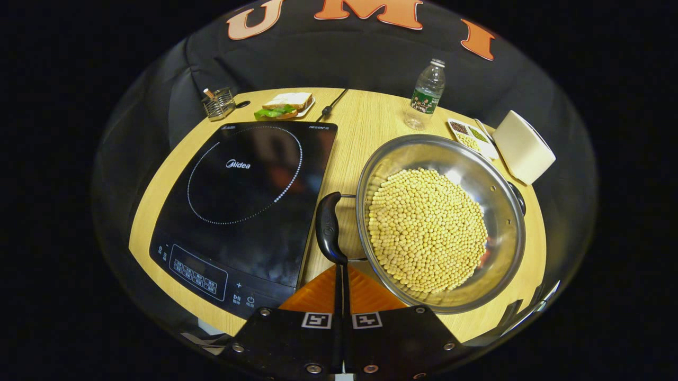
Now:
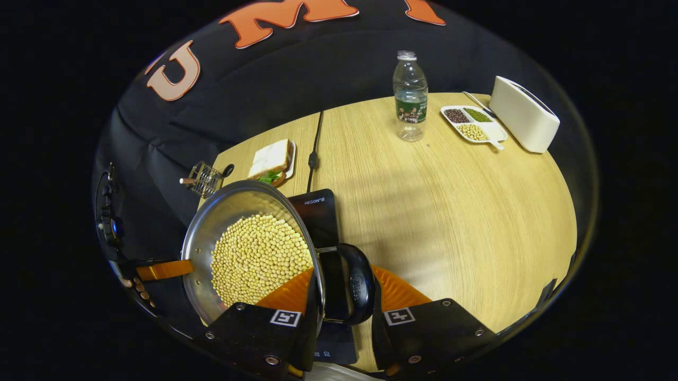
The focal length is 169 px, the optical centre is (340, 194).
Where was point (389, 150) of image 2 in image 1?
[392, 127]
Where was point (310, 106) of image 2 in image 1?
[339, 81]
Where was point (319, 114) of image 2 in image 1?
[343, 89]
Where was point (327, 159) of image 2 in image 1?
[337, 115]
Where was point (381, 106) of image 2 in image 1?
[398, 100]
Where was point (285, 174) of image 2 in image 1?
[297, 113]
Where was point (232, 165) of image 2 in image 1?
[248, 101]
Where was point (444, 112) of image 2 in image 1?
[449, 122]
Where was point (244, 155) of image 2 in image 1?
[264, 97]
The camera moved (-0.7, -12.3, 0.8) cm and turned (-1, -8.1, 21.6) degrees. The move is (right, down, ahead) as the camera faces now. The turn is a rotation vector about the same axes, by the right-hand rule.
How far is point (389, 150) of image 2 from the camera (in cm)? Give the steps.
Same point in image 1: (392, 127)
Lens distortion: too large to triangulate
Depth by eye ≈ 33.1 cm
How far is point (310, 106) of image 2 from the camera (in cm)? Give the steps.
Same point in image 1: (339, 81)
Lens distortion: too large to triangulate
Depth by eye ≈ 48.2 cm
